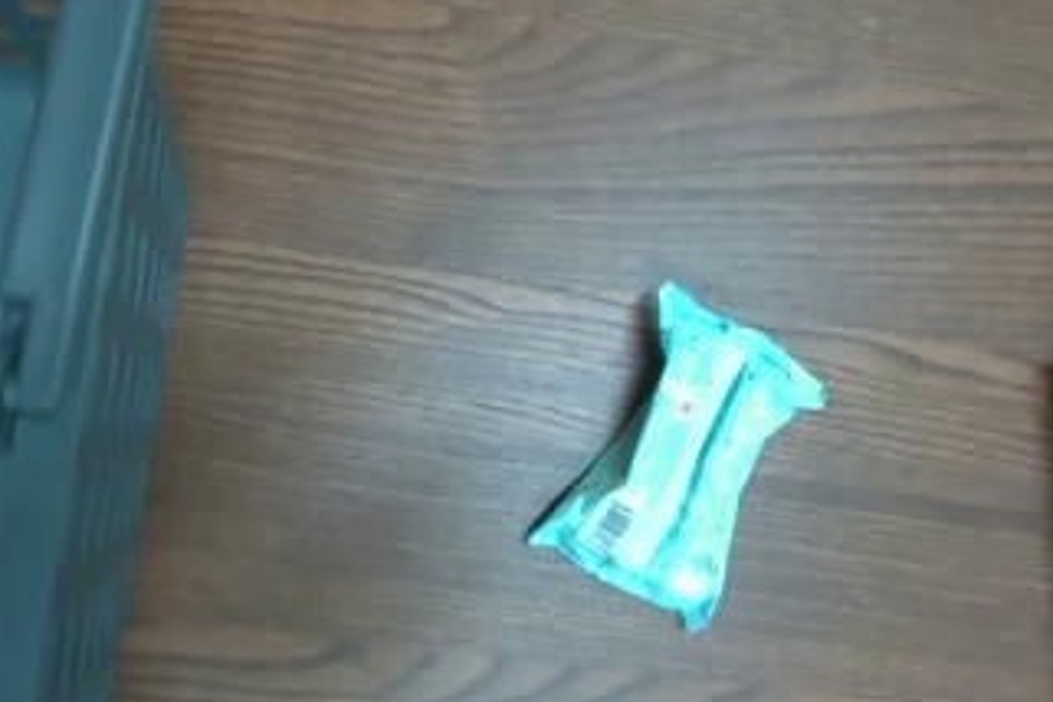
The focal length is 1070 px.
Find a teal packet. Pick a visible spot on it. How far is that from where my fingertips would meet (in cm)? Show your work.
Where the fingertips would meet: at (497, 695), depth ≈ 9.5 cm
Teal packet: at (644, 516), depth ≈ 44.3 cm
Forward = object depth − fingertip depth = 44.3 − 9.5 = 34.8 cm
Right of the fingertips ≈ 5.7 cm
Down from the fingertips ≈ 4.9 cm
Straight-line distance = √(forward² + right² + down²) = √(34.8² + 5.7² + 4.9²) = 35.6 cm
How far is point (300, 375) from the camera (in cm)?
46.3
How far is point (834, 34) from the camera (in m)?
0.509
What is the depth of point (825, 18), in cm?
51.0
